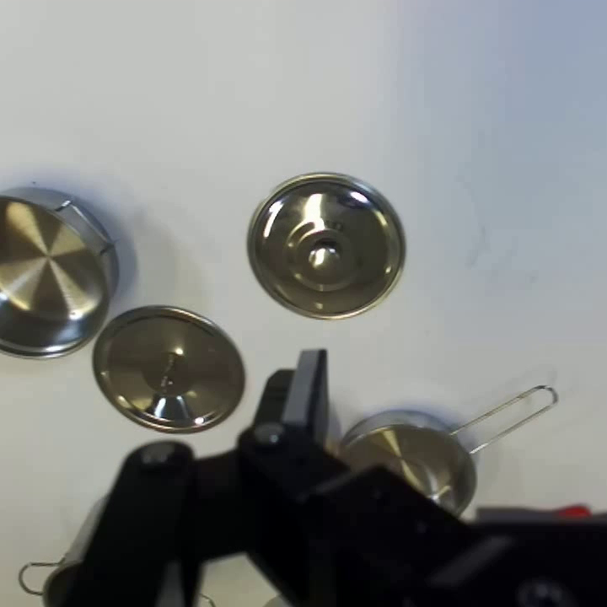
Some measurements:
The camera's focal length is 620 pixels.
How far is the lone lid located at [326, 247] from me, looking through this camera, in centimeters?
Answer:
35.8
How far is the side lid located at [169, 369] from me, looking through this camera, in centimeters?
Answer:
40.1
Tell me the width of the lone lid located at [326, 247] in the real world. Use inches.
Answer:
3.6
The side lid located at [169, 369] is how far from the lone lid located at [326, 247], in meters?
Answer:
0.137
